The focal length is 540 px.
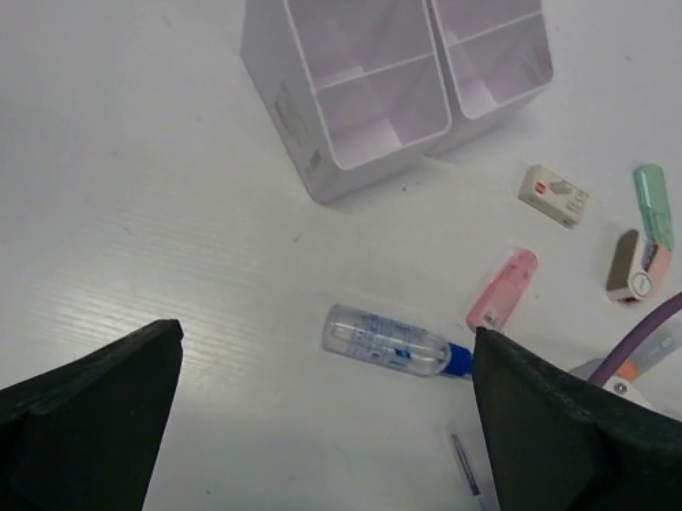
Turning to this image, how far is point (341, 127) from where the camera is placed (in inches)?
15.94

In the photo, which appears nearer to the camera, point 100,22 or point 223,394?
point 223,394

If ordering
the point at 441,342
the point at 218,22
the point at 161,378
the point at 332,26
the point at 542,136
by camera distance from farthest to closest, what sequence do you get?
the point at 542,136 > the point at 218,22 > the point at 441,342 > the point at 332,26 > the point at 161,378

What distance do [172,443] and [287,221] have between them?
173 millimetres

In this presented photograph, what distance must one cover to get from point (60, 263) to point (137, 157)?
9.0cm

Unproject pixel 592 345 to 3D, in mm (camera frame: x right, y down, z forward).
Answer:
(212, 76, 445)

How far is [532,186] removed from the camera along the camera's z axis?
448 millimetres

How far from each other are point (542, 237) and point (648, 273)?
0.094 metres

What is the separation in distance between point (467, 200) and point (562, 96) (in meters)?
0.155

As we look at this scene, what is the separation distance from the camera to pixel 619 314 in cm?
46.0

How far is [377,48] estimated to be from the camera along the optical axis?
0.395m

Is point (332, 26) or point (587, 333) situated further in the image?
point (587, 333)

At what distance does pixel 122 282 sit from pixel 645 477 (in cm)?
35.0

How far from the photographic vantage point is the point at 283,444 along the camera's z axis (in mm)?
361

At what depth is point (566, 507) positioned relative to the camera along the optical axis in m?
0.082

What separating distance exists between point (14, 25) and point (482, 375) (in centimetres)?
41.2

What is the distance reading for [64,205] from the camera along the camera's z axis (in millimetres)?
362

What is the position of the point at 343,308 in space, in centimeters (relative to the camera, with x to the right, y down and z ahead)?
(0.1, 3.7, 37.5)

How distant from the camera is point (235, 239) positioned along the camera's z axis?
38.7cm

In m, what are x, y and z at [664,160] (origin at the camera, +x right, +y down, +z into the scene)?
(0.314, -0.093, 0.517)

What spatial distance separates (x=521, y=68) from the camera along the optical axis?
0.426 metres

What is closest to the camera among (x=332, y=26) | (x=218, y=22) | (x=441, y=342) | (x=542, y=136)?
(x=332, y=26)

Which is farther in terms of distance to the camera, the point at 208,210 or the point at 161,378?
the point at 208,210
